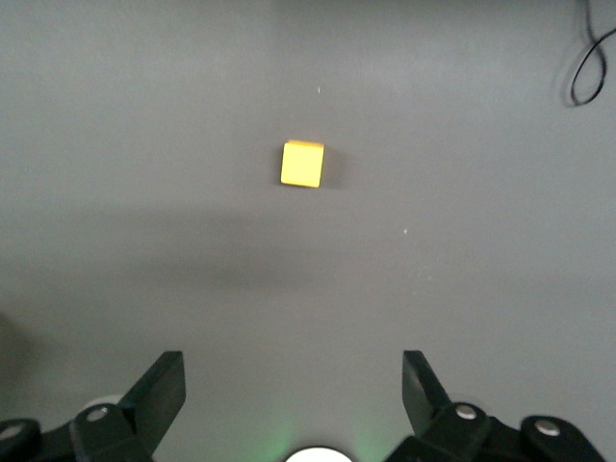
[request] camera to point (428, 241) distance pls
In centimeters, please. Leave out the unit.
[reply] 55
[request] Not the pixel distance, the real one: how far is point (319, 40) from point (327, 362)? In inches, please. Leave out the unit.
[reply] 19
